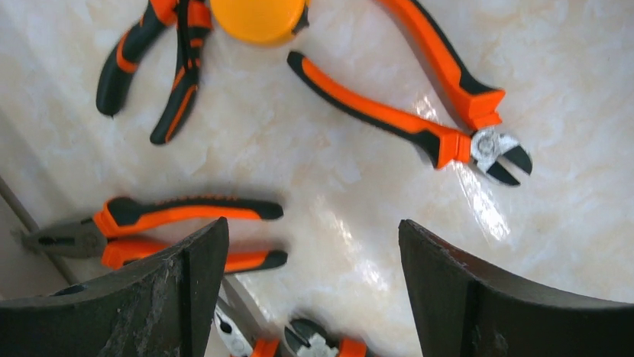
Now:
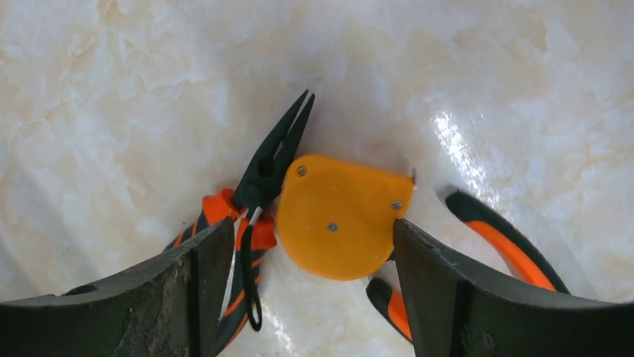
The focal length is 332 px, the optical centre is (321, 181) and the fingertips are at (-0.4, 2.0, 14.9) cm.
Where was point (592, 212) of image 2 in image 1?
out of view
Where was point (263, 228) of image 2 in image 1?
[198, 4]
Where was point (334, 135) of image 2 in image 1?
out of view
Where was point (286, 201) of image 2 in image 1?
out of view
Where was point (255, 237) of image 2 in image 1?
[191, 13]
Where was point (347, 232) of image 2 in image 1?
out of view
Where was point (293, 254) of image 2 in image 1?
[224, 22]
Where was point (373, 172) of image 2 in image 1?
out of view
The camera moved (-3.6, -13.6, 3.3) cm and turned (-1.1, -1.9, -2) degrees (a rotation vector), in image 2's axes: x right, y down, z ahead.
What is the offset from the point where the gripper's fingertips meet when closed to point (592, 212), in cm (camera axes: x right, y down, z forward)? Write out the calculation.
Match in image 1: out of view, so can't triangulate
Depth ≈ 15.4 cm
Right of the camera ≈ 12.8 cm
Down from the camera ≈ 1.5 cm
From the fingertips = (right, down, depth) - fingertips = (12.8, 1.5, 15.4) - (-0.4, 2.0, 14.9) = (13.2, -0.5, 0.5) cm
Would the fingertips close on that exact spot? no
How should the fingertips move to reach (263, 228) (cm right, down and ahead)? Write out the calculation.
Match in image 1: (198, 4)
Lens distortion: small
Without the rotation = (198, 4) rotated by (1.1, 1.9, 2) degrees = (215, -6)
Shift in y = -6 - 228 = -234 px
Pixels from centre = -6 - 181 = -187 px
Depth = (focal length * move down - pixels from centre * move ahead) / shift = (332 * (-13.6) - (-187) * 3.3) / (-234) = (-4515.2 - (-617.1)) / (-234) = -3898.1 / (-234) = 16.7 cm
Right of the camera = (x - centre x) * depth / focal length = (263 - 321) * 16.7 / 332 = -2.9 cm
Down from the camera = (y - centre y) * depth / focal length = (228 - 181) * 16.7 / 332 = 2.4 cm
From the fingertips = (right, down, depth) - fingertips = (-2.9, 2.4, 16.7) - (-0.4, 2.0, 14.9) = (-2.5, 0.4, 1.8) cm
Would the fingertips close on that exact spot? maybe
